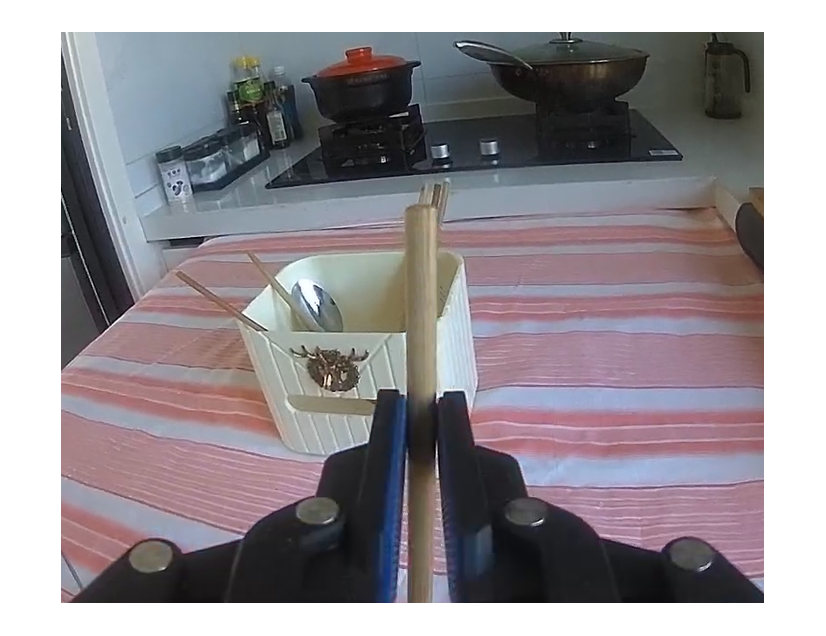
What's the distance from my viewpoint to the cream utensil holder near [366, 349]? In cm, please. About 36.1cm.
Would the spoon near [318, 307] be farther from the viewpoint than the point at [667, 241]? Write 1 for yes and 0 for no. 0
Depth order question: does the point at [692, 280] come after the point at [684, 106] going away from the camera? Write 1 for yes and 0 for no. 0
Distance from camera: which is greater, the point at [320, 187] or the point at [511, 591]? Probably the point at [320, 187].
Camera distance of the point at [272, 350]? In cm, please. Depth: 38.5cm.
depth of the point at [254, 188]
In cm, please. The point at [254, 188] sits about 99.2cm away.
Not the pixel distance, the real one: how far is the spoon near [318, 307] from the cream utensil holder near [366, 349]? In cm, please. approx 12.9cm
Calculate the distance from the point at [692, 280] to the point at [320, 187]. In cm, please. Estimated: 62.6cm.
